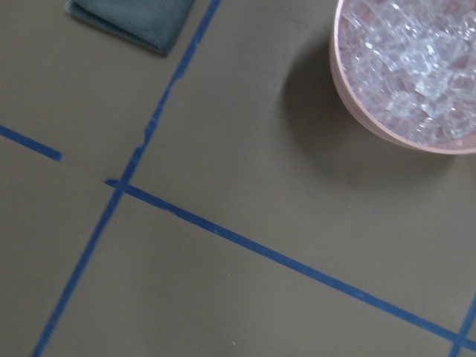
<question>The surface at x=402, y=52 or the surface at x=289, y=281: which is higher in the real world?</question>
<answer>the surface at x=402, y=52</answer>
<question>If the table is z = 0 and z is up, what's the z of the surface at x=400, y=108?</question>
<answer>approx. 3.3 centimetres</answer>
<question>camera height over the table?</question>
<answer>approx. 36.3 centimetres</answer>
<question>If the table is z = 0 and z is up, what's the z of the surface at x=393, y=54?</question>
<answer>approx. 3.2 centimetres</answer>
